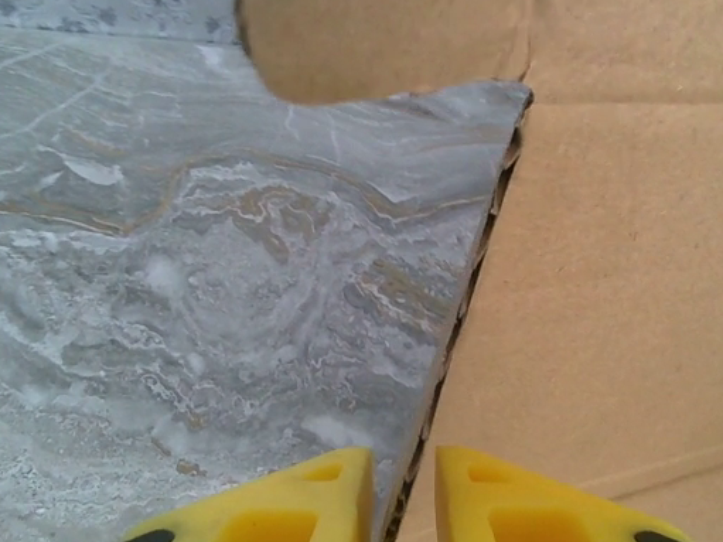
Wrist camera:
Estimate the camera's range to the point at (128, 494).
about 0.219 m
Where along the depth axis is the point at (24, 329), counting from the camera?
about 0.241 m
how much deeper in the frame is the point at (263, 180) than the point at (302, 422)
about 0.063 m
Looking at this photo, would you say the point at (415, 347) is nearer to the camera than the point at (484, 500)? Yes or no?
no
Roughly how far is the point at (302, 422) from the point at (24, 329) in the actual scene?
about 0.123 m
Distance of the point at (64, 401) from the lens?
about 0.231 m
